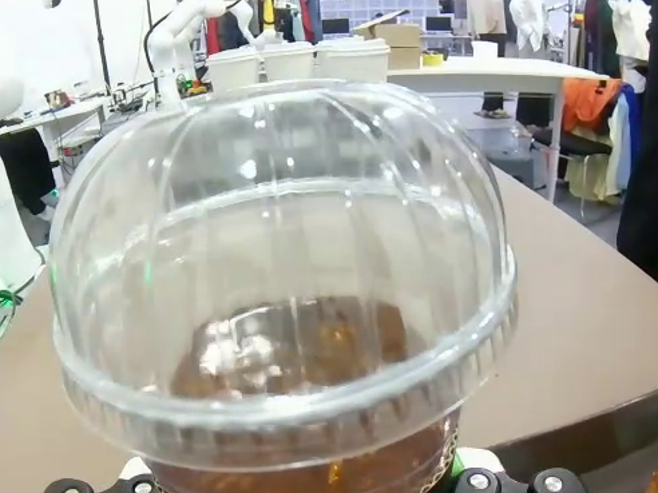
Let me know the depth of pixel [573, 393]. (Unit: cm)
26.8 centimeters
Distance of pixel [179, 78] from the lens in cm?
236.6 centimeters
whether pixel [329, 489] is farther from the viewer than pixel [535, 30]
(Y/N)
N
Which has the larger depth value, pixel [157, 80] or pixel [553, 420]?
Pixel [157, 80]
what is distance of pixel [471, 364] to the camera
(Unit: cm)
7.6 centimeters
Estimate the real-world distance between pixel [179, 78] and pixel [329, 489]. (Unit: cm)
259.4 centimeters
